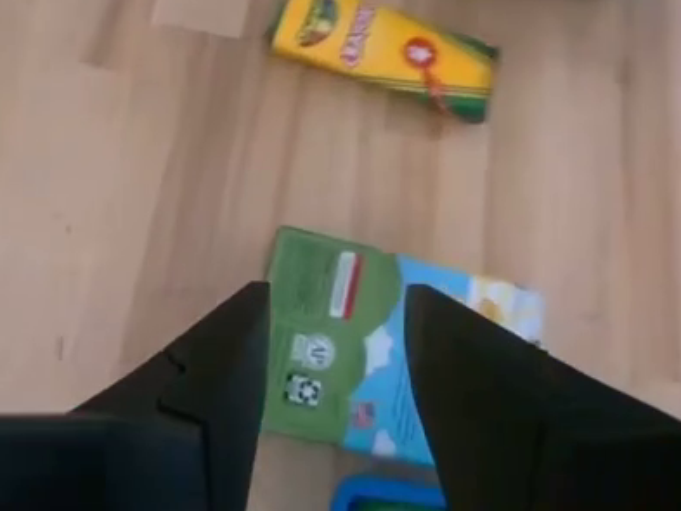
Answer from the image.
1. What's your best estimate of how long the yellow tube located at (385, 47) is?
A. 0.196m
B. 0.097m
B
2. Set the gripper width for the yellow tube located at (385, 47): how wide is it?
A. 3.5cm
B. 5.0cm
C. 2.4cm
A
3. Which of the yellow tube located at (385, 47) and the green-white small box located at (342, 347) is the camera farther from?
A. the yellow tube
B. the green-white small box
A
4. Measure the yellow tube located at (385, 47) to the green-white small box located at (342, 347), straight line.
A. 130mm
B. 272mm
A
